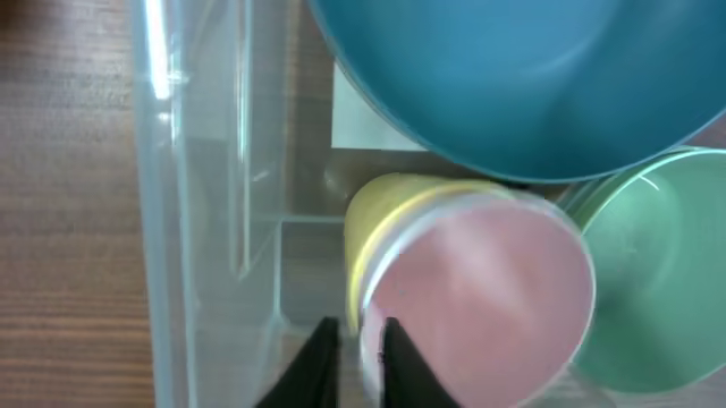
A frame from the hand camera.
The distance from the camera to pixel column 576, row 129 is 6.7 in.
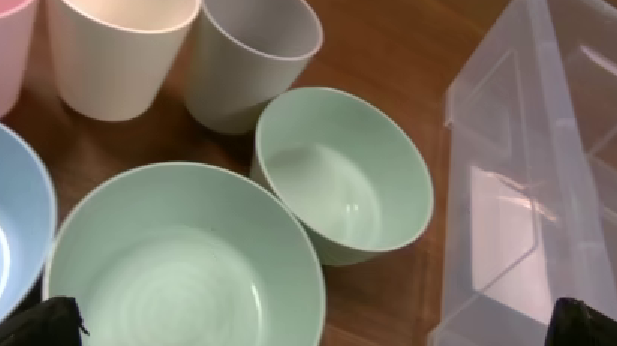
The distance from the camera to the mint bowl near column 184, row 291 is 10.0 in.
